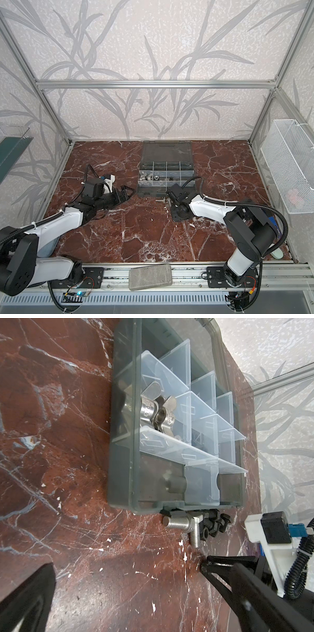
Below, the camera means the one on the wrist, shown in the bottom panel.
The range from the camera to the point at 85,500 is 16.1 cm.
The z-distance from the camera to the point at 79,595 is 15.1 cm.
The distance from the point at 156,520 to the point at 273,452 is 66.6 cm.
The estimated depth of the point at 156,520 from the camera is 23.5 cm.
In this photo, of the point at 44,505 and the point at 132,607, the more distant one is the point at 132,607.
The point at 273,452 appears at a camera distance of 71.2 cm.
